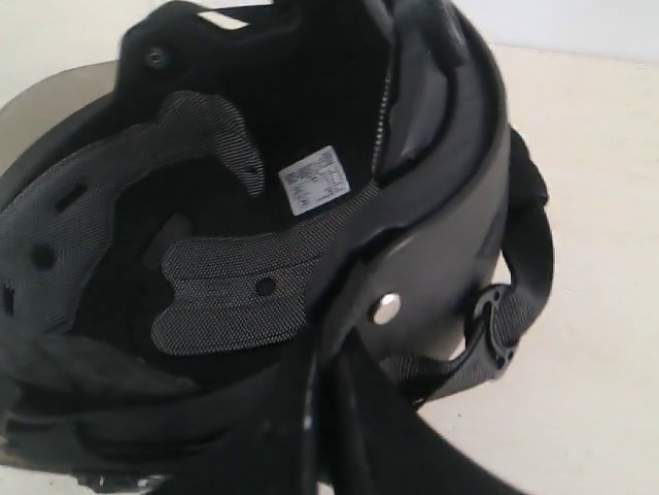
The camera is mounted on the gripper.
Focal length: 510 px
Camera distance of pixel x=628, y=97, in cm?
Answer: 37.2
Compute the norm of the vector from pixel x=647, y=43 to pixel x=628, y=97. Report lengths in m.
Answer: 0.040
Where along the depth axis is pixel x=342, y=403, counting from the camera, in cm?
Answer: 8.4
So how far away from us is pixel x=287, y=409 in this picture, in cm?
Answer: 8.0
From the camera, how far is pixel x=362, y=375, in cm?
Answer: 9.1
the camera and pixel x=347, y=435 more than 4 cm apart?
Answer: Yes.
